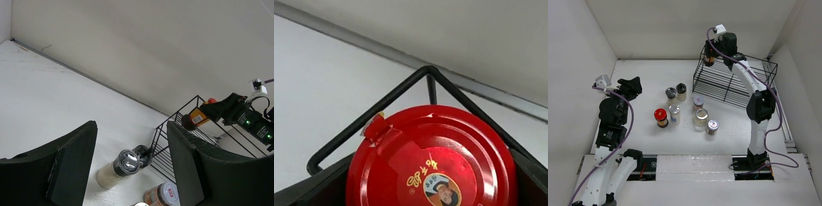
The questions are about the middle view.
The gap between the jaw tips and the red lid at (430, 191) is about 4.2 cm.
